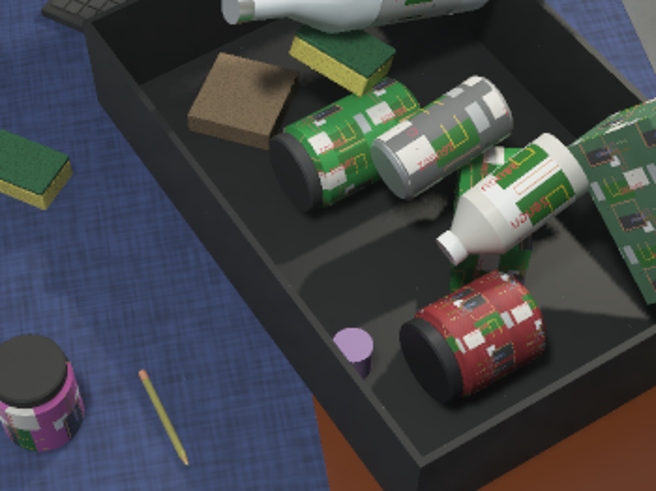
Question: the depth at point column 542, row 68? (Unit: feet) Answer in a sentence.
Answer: Point column 542, row 68 lies at roughly 4.6 ft from the camera.

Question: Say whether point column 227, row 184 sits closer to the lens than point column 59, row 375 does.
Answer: No.

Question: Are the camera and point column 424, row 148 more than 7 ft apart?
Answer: No.

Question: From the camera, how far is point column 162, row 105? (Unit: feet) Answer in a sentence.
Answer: In camera coordinates, point column 162, row 105 has a depth of 4.7 ft.

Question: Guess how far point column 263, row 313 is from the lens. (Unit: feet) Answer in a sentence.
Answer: The distance between the camera and point column 263, row 313 comes out to 4.1 ft.

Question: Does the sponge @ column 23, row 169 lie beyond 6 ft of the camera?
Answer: No.

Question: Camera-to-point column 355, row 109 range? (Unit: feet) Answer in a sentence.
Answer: Seen from the camera, point column 355, row 109 lies at a depth of 4.3 ft.

